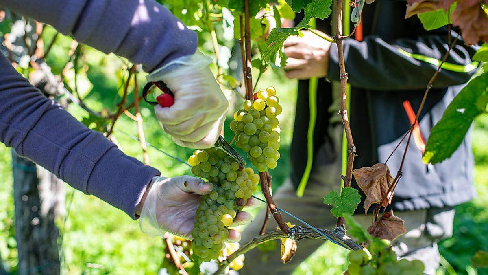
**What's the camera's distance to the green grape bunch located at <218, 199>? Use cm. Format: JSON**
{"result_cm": 106.9}

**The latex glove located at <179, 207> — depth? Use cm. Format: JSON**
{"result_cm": 116.7}

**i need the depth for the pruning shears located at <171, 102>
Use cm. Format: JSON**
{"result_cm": 98.6}

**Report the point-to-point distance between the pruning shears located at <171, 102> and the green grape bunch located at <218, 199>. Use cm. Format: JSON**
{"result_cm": 18.2}

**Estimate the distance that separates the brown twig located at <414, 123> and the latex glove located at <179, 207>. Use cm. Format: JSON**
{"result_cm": 42.0}

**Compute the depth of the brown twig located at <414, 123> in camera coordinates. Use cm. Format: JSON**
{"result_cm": 100.8}

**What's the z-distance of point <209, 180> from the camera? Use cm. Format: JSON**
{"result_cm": 109.0}

